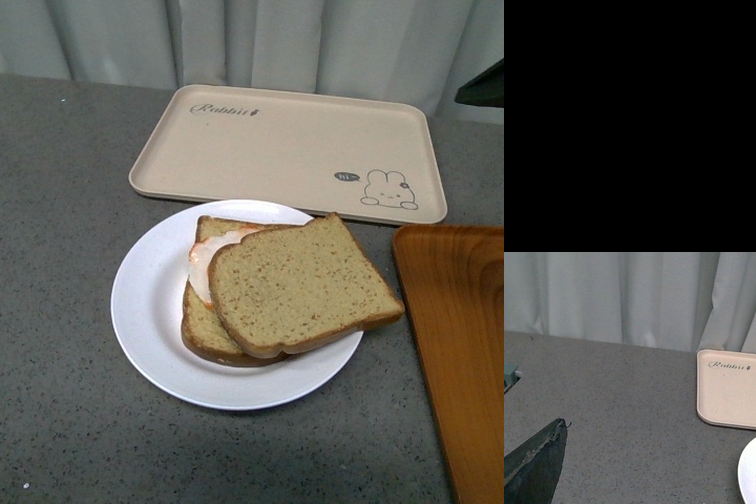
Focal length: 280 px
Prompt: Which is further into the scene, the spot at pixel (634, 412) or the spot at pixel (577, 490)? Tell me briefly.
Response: The spot at pixel (634, 412) is farther.

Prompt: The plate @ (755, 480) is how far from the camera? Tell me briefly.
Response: Somewhere near 36.8 centimeters.

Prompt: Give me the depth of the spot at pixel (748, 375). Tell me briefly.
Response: Estimated at 62.3 centimeters.

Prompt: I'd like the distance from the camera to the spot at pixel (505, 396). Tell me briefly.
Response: Roughly 56.4 centimeters from the viewpoint.

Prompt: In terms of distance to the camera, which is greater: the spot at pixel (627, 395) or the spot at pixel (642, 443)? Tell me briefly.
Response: The spot at pixel (627, 395) lies farther out.

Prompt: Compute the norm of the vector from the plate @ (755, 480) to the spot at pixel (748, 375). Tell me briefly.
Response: Roughly 31.0 centimeters.

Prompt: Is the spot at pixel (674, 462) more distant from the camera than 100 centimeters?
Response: No.

